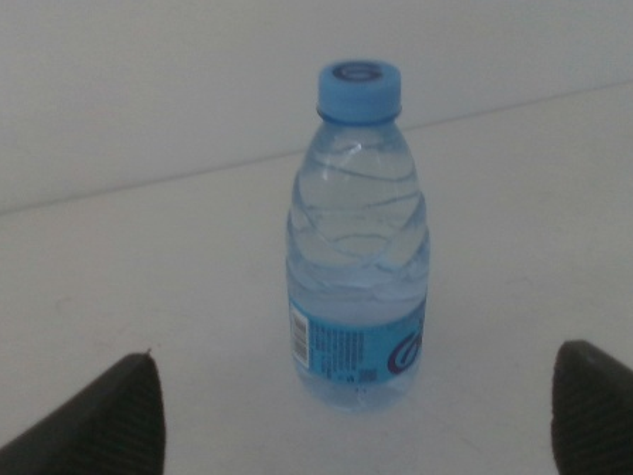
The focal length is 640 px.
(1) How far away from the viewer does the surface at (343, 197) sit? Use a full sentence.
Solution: The distance from the camera to the surface at (343, 197) is 24.8 centimeters.
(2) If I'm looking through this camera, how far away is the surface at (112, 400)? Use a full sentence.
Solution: Along the camera's viewing axis, the surface at (112, 400) is 9.8 centimeters out.
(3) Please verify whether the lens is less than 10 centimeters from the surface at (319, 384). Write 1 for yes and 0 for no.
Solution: 0
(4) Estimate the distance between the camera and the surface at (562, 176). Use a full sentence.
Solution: The photo places the surface at (562, 176) at a depth of 48.8 centimeters.
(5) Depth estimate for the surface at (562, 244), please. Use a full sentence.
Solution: The depth at the surface at (562, 244) is 41.7 centimeters.
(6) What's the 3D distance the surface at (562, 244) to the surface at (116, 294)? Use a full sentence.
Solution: The Euclidean distance from the surface at (562, 244) to the surface at (116, 294) measures 28.6 centimeters.
